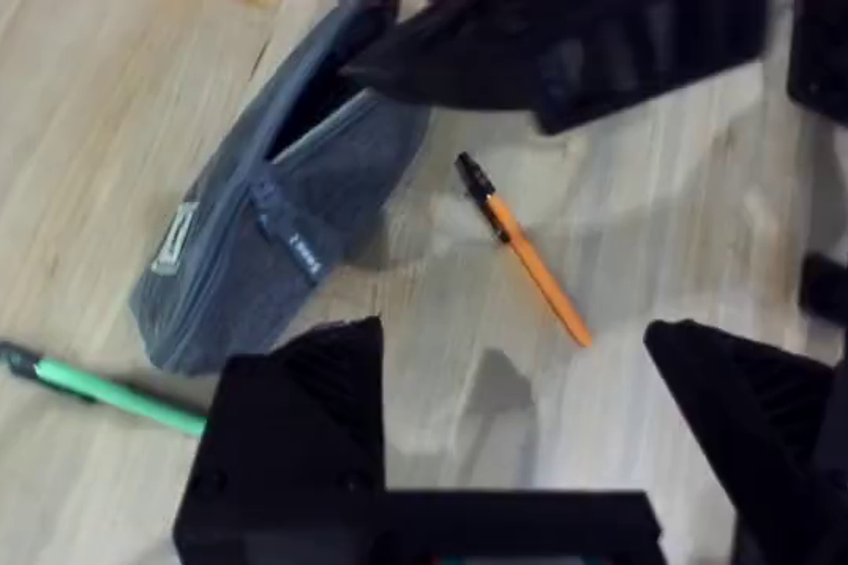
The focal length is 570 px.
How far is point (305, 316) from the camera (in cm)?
33.2
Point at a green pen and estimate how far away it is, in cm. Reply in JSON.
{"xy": [76, 384], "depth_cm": 29.0}
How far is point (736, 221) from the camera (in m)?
0.416
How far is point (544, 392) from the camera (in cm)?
35.4
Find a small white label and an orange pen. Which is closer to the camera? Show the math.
Small white label: pixel (166, 261), depth ≈ 27.6 cm
Orange pen: pixel (507, 229), depth ≈ 36.6 cm
Comparison: 27.6 < 36.6
Answer: small white label
